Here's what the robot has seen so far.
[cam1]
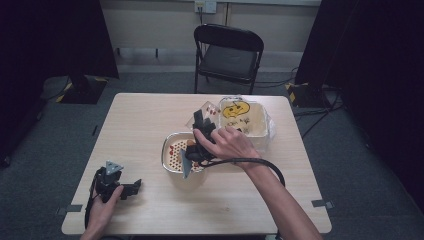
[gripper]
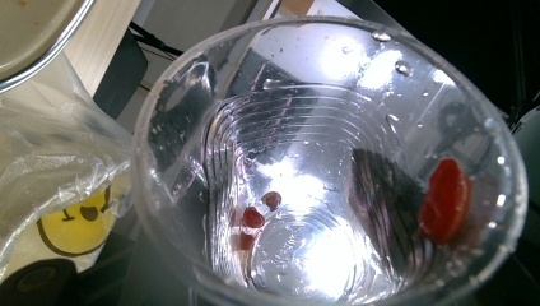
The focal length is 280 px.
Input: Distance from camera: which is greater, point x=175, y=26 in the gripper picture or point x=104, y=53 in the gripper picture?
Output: Point x=175, y=26 in the gripper picture
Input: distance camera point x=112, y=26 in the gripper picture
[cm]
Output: 38.2 centimeters
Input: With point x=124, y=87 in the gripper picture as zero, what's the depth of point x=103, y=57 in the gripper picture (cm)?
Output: -67.0 centimeters
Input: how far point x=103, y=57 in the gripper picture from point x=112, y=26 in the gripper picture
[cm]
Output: 4.5 centimeters
